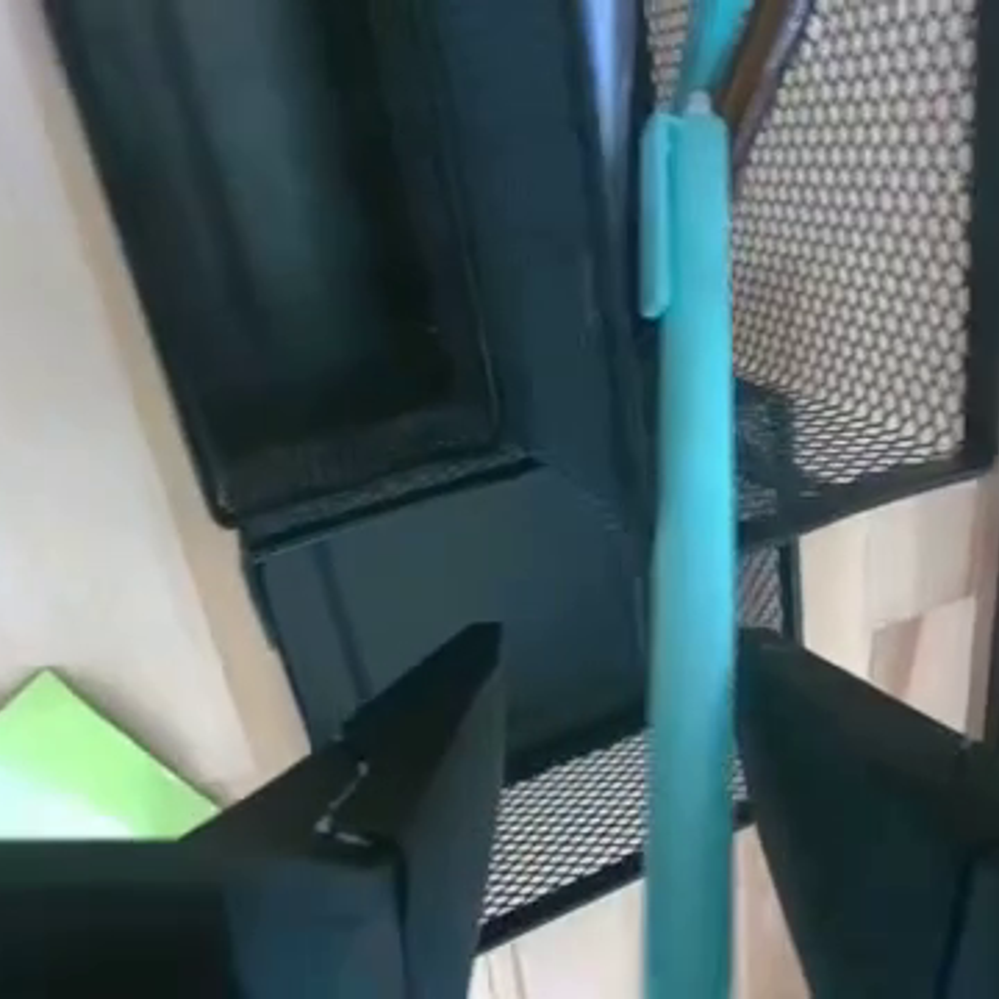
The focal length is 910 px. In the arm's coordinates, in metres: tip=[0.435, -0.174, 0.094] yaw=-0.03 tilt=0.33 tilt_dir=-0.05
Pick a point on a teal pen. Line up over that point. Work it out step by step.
Teal pen: pixel (692, 498)
Spot straight below the gripper: (624, 657)
Gap right in the picture ≈ 0.005 m
Gap up in the picture ≈ 0.021 m
Picture right, in the arm's axes = (cos(yaw), sin(yaw)) = (cos(-0.03), sin(-0.03)) = (1.000, -0.030)
Picture up, in the arm's axes = (-sin(yaw), cos(yaw)) = (0.030, 1.000)
Move = gap right × picture right + gap up × picture up = 0.005 × (1.000, -0.030) + 0.021 × (0.030, 1.000) = (0.006, 0.021) m
New position = tip + move = (0.435, -0.174) + (0.006, 0.021) = (0.441, -0.153) m
Distance to move = √(0.006² + 0.021²) = 0.022 m
Lined up before moving (within 0.02 m)? 0.022 ≥ 0.02, so no
